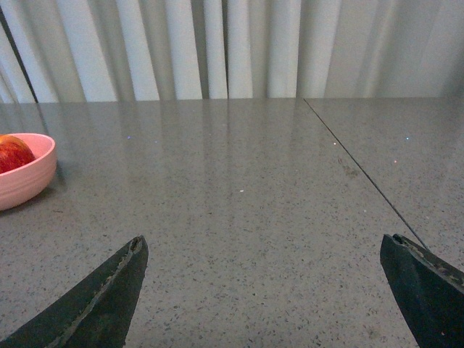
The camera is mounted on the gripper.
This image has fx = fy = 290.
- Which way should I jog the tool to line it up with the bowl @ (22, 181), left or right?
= left
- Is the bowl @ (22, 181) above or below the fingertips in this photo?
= above
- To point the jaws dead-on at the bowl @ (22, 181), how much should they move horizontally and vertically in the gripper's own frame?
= left by 229 mm, then down by 84 mm
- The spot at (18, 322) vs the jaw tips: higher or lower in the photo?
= lower
